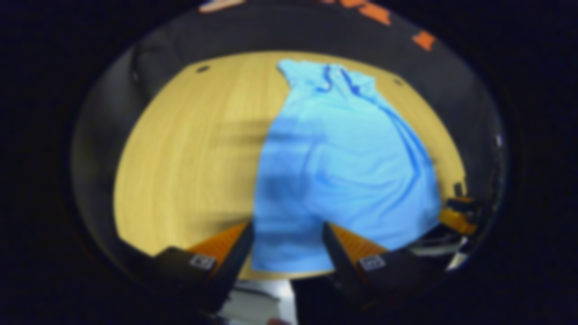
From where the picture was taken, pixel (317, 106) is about 26.1 centimeters away.
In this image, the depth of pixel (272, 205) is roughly 17.8 centimeters.
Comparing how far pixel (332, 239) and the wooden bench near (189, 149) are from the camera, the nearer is pixel (332, 239).
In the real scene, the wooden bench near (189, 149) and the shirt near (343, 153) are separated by 25.7 centimeters, point to point.
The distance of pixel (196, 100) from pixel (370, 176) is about 40.3 centimeters.
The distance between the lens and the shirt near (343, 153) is 21.8 centimeters.
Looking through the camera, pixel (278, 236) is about 16.1 centimeters away.
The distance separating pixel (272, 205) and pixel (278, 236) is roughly 4.7 centimeters.
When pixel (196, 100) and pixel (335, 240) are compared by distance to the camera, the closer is pixel (335, 240).
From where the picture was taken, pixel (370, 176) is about 20.4 centimeters away.
